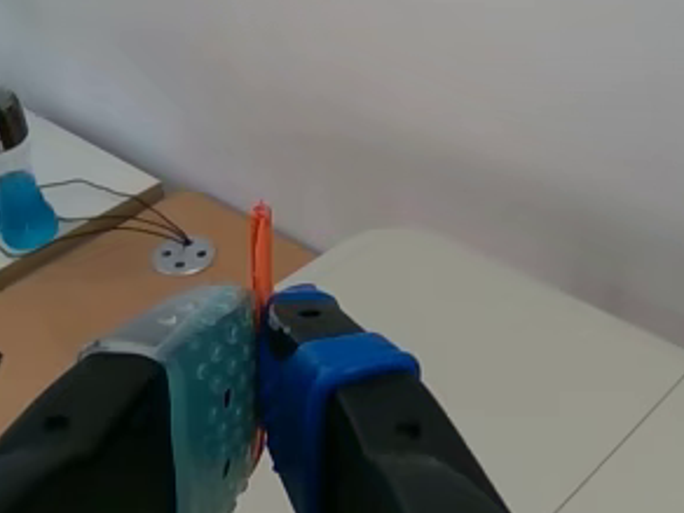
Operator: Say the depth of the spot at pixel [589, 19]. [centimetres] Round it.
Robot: Close to 68 cm.
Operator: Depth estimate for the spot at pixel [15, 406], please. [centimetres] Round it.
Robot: Looks like 91 cm.
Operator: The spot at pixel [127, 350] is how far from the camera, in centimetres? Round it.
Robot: Roughly 10 cm.
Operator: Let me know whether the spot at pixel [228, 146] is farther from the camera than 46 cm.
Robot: yes
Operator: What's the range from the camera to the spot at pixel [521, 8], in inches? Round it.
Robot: I'd say 28 in.
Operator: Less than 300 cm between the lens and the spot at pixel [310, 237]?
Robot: yes
